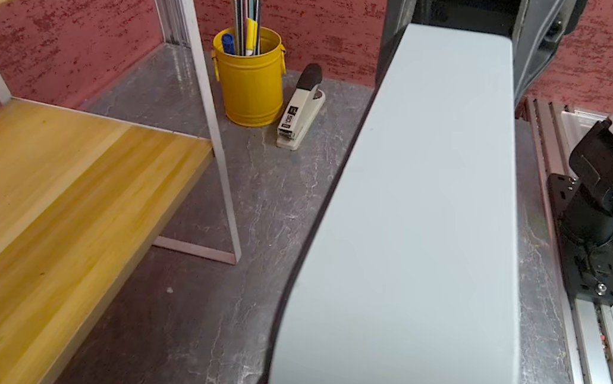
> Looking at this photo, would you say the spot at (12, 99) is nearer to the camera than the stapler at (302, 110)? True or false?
True.
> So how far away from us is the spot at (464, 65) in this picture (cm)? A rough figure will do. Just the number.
11
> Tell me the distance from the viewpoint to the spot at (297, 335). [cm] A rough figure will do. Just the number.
7
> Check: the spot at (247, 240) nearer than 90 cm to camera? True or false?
True.
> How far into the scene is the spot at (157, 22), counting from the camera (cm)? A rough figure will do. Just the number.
85
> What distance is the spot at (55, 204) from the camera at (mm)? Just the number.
330
